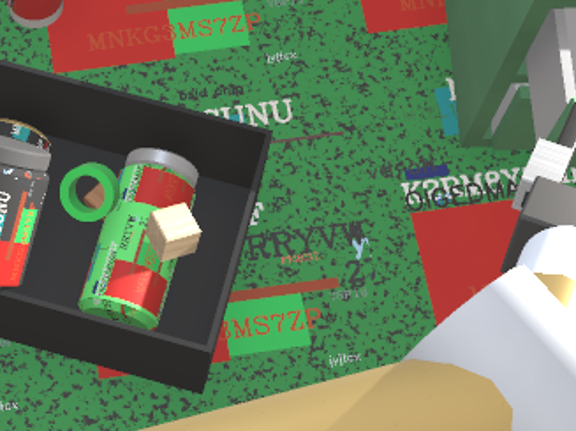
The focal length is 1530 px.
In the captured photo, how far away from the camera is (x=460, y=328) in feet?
2.599

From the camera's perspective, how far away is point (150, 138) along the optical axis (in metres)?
1.332

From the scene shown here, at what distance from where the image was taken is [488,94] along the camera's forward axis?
1322 mm

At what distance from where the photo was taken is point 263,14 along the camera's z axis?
145.2cm
